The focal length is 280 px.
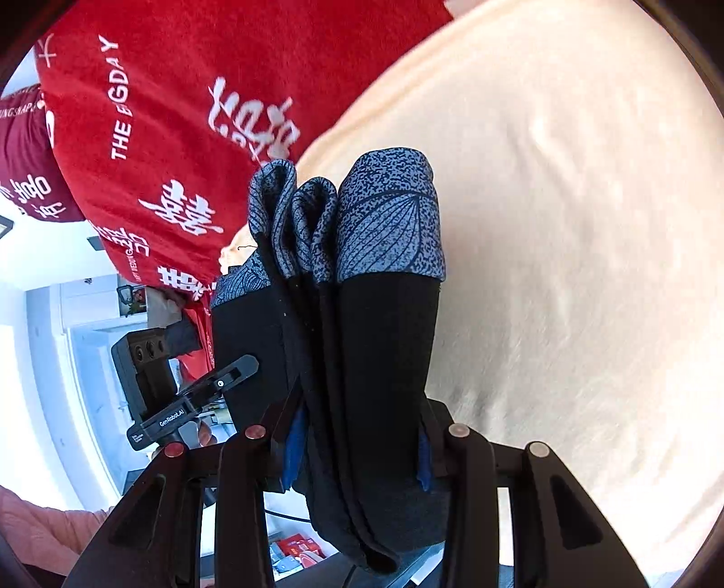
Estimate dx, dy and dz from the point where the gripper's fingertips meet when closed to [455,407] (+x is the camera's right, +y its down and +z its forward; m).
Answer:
(0.070, 0.032, 0.052)

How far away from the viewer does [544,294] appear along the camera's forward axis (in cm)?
12.7

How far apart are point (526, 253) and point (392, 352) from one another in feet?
0.354

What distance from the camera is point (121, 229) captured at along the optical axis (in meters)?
0.576

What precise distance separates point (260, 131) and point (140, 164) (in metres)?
0.301

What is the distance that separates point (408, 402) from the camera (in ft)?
0.285

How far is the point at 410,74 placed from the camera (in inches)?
6.93

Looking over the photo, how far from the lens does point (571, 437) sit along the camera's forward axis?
0.111 m

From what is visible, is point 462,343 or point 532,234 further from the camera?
point 462,343

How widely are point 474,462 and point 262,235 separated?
101 millimetres

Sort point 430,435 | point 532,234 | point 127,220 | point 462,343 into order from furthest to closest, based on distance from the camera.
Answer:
1. point 127,220
2. point 462,343
3. point 532,234
4. point 430,435

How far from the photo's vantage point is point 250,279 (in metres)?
0.194

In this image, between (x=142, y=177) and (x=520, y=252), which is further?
(x=142, y=177)

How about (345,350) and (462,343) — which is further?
(462,343)

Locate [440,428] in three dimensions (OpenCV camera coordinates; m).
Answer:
(0.028, 0.039, 0.083)

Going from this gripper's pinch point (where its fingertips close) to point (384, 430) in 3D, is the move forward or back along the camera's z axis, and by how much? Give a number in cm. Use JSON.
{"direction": "back", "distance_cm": 4.1}

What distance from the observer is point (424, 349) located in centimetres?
8.9

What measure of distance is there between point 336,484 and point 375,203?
0.353 ft

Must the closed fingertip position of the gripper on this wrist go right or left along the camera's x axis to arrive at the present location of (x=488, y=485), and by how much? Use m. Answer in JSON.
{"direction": "right", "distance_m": 0.032}

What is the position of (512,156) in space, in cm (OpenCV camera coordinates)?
(9.6, -9.4, 13.2)

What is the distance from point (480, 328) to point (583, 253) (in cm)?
8.0

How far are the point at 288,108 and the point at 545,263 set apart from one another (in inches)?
10.84

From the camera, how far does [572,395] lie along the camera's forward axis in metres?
0.113

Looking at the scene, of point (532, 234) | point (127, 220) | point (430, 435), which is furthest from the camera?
point (127, 220)

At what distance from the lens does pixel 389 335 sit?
0.086 metres

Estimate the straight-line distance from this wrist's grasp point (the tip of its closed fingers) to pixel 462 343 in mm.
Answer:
84

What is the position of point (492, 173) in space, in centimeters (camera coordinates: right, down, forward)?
(8.7, -8.7, 14.6)
